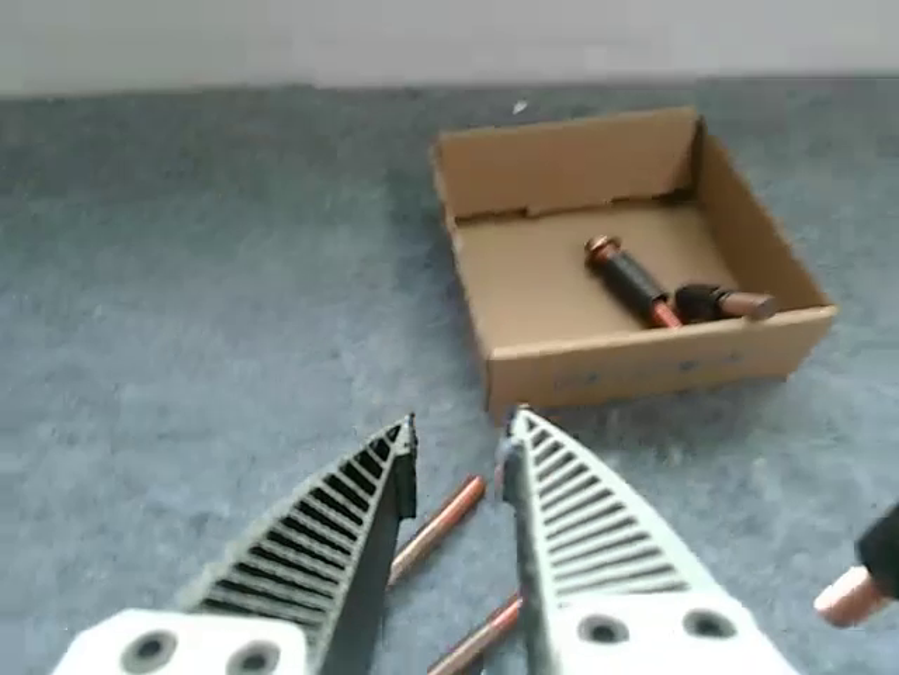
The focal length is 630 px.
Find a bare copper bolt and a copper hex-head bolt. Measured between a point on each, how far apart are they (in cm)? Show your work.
Bare copper bolt: pixel (467, 498), depth: about 26.7 cm
Copper hex-head bolt: pixel (625, 277), depth: about 32.7 cm
Offset in the image plane: about 12.9 cm
Depth offset = 32.7 - 26.7 = 6.0 cm
Straight-line distance = sqrt(offset in the image plane^2 + depth offset^2) = sqrt(12.9^2 + 6.0^2) = 14.2 cm
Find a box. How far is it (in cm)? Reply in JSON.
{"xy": [648, 179], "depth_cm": 37.1}
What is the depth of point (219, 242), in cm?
37.1
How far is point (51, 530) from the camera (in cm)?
26.8
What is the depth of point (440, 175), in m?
0.330
